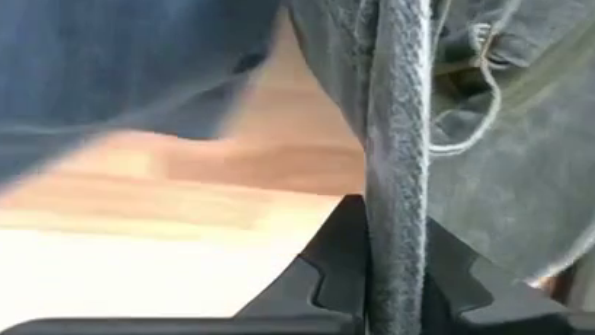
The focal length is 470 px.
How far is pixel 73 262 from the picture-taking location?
20.7cm

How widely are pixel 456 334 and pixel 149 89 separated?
0.147 m

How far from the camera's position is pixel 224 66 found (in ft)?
0.592

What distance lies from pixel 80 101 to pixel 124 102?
0.014m

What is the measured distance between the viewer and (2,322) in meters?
0.210

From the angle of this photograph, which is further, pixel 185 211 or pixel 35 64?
pixel 185 211

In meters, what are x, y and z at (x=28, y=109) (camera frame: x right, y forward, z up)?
(-0.093, 0.172, 0.020)

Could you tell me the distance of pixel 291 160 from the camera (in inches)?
8.34

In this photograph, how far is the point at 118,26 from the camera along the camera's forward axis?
0.552 feet

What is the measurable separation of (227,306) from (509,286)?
0.182 metres

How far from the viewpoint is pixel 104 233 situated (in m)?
0.206

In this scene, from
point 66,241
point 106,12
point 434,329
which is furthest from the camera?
point 66,241

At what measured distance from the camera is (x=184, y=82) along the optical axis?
17.8 centimetres

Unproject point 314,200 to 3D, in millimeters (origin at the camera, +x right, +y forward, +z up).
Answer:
(9, 221, -15)

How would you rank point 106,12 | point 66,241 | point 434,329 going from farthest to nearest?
point 66,241 > point 106,12 > point 434,329

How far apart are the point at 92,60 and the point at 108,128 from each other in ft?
0.090

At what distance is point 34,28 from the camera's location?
0.164 metres

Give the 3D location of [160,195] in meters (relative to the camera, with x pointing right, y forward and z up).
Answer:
(-0.056, 0.204, -0.012)

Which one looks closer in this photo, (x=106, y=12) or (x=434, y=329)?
(x=434, y=329)

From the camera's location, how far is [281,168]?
212 mm

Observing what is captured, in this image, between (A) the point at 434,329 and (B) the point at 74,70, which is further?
(B) the point at 74,70

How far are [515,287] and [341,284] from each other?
0.024 meters

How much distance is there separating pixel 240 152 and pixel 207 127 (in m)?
0.018
